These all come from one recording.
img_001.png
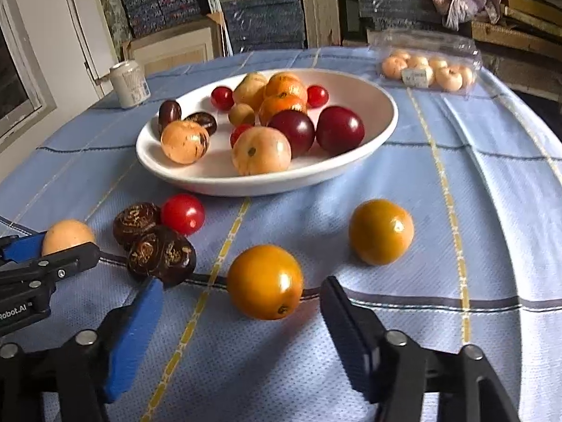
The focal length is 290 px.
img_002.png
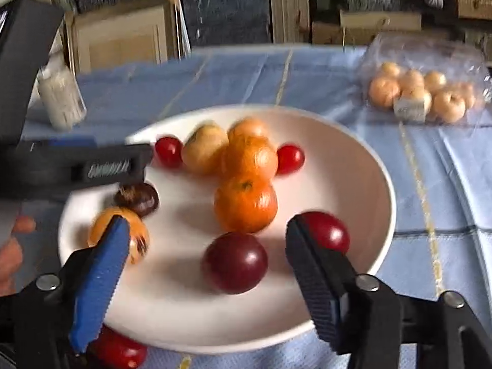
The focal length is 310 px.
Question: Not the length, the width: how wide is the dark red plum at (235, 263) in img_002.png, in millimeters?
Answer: Around 37 millimeters

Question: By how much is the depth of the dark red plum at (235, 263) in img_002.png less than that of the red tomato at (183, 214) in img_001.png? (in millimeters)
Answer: 31 millimeters

